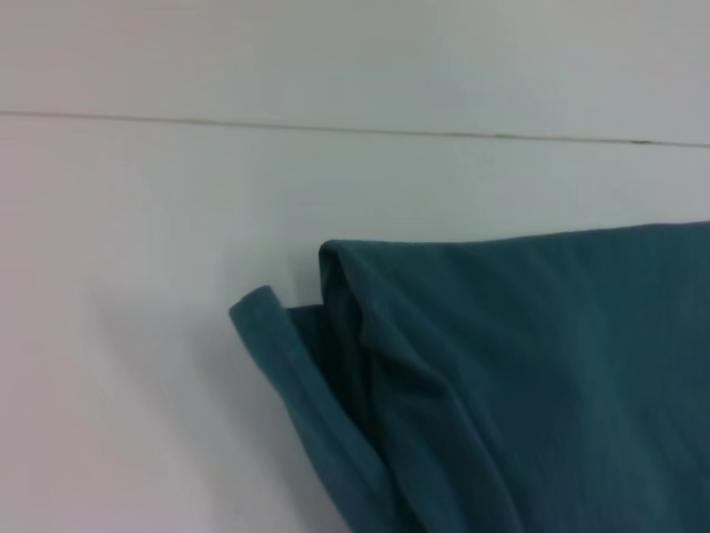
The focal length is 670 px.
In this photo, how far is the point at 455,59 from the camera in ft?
1.376

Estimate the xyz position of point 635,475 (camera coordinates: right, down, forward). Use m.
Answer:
(0.110, 0.079, 0.262)

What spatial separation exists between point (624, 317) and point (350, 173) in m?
0.144

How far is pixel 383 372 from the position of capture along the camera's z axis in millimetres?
247

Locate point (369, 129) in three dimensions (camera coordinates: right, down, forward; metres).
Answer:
(0.011, -0.073, 0.346)

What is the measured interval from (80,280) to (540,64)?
339mm

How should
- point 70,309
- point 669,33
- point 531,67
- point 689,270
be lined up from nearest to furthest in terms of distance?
point 70,309 < point 689,270 < point 531,67 < point 669,33

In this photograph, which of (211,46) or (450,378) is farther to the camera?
(211,46)

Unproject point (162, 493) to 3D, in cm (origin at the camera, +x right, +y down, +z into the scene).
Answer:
(-5.6, 6.7, 20.4)

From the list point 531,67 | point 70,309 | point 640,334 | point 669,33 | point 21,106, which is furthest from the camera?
point 669,33

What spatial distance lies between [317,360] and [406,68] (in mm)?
216

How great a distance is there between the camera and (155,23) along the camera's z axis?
340 mm

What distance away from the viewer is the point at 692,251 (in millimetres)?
365

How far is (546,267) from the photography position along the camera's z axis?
0.315 m

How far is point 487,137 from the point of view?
1.249ft

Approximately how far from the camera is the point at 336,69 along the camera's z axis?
37.0 cm

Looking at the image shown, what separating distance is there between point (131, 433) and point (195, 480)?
0.025 metres

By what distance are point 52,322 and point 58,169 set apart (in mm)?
70

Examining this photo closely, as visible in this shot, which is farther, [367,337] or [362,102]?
[362,102]

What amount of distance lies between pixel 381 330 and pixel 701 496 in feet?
0.472

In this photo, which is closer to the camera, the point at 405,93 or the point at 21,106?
the point at 21,106

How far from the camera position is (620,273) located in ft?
1.095

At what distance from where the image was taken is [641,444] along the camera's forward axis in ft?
0.901
